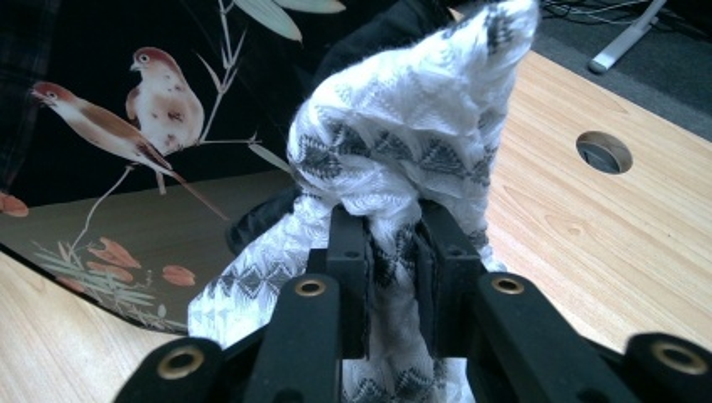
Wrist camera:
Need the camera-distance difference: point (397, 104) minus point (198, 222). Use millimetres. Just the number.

-69

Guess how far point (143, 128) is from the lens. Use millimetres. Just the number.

109

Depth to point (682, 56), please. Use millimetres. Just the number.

1516

